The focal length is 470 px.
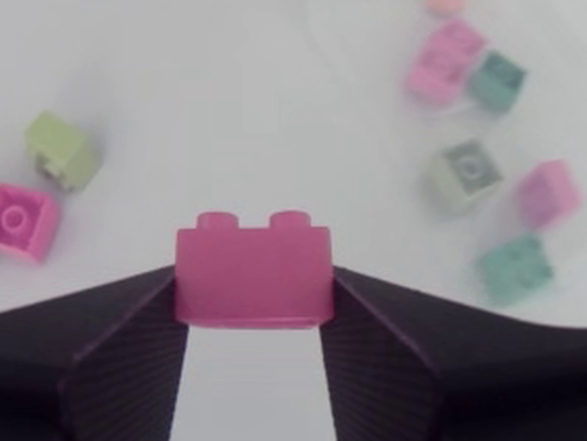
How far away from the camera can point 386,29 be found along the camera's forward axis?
0.306m

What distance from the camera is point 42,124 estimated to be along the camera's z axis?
8.12 inches

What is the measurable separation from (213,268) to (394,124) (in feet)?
0.665

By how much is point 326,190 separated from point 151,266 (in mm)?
98

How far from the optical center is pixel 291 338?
0.700ft

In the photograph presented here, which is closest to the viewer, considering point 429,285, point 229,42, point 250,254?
point 250,254

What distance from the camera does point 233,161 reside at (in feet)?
0.808

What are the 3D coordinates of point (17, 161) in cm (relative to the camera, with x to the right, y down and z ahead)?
(-15.3, -2.9, 22.7)

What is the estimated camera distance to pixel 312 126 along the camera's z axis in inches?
10.34

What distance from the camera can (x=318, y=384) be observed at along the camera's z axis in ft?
0.678

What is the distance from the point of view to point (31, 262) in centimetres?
20.7

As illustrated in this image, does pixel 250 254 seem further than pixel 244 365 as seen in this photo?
No

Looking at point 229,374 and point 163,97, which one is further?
point 163,97

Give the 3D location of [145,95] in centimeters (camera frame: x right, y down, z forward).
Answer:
(-8.6, -7.1, 25.6)

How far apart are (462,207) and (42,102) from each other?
253 mm

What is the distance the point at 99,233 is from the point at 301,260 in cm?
15.5

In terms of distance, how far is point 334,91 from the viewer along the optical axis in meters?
0.275

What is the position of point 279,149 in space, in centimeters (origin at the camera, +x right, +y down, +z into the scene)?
(-0.8, -3.9, 25.4)

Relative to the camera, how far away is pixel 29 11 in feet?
0.895

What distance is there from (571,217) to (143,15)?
1.026 feet

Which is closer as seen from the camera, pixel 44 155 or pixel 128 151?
pixel 44 155

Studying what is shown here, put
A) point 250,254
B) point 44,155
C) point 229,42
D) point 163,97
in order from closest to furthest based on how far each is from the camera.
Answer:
point 250,254
point 44,155
point 163,97
point 229,42

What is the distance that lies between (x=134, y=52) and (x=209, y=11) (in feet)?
0.200
